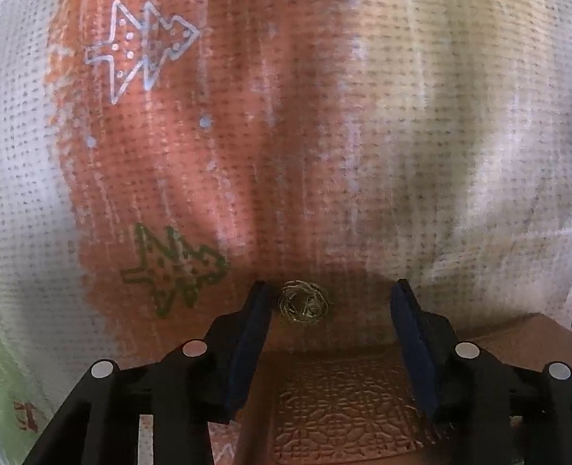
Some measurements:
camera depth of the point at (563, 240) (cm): 9.1
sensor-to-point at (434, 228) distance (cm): 9.2
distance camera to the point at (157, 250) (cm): 9.9
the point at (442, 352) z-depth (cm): 6.8
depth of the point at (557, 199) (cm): 8.8
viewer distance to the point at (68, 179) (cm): 9.1
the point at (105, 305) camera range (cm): 10.6
